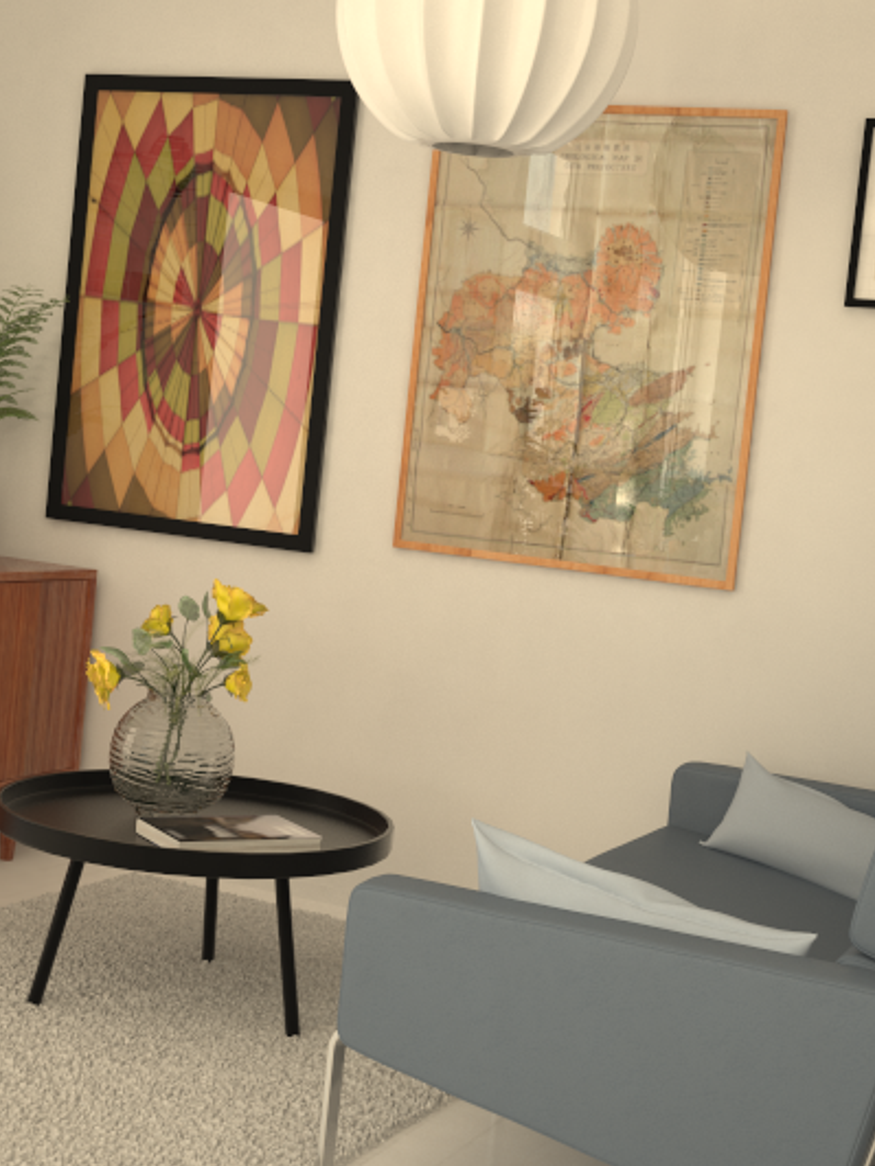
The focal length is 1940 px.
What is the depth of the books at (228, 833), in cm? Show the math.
Opposite edges: (139, 835), (316, 833)
True size ≈ 33.0 cm
Size in the image = √((316 − 139)² + (835 − 833)²) = 177 px
Depth = focal length × true size / size in the image = 1940 × 33.0 / 177 = 361.7 cm
